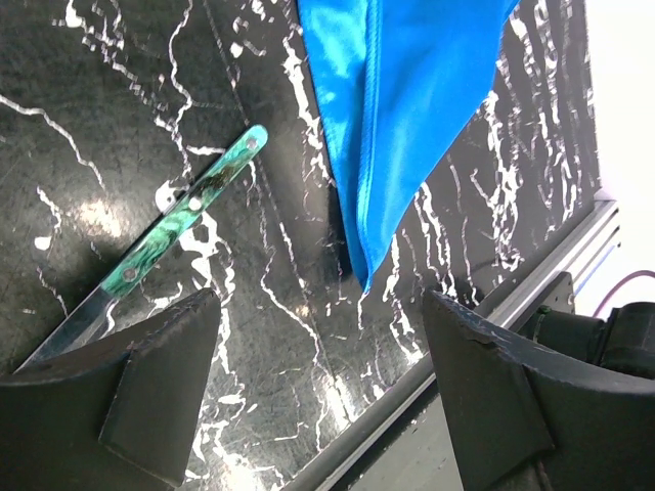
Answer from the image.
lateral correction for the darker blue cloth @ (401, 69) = Right.
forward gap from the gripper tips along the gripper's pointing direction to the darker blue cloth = 0.18 m.
